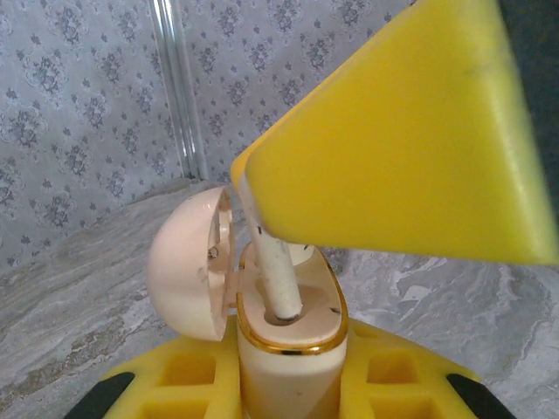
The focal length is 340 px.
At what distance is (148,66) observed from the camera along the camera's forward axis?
2.179 feet

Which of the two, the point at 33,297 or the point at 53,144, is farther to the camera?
the point at 53,144

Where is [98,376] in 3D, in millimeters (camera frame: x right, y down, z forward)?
(-155, 144, 293)

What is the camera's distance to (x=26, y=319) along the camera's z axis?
0.364 meters

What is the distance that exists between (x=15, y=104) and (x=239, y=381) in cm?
55.8

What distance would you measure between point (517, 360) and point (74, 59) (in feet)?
2.221

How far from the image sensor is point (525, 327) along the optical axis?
31.3 centimetres

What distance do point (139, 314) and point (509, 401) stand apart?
33.8 cm

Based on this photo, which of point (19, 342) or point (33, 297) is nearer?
point (19, 342)

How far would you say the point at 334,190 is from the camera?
0.042 m

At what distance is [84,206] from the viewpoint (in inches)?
22.45

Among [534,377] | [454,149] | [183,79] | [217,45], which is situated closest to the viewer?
[454,149]

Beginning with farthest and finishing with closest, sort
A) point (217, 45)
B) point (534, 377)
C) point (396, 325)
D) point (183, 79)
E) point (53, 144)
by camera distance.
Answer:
point (183, 79) → point (217, 45) → point (53, 144) → point (396, 325) → point (534, 377)

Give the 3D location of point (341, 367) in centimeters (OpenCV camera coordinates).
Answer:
(1.1, 2.8, 6.1)

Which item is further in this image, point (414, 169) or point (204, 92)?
point (204, 92)

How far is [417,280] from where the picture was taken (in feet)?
1.254

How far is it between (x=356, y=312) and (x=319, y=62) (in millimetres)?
436

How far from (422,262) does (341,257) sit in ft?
0.315

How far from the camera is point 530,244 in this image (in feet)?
0.106

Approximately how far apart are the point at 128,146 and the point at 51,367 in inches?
17.11

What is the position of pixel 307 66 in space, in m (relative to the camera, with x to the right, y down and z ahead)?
(0.052, -0.253, 0.604)

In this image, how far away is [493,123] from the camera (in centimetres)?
3.2

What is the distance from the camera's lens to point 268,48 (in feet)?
2.028
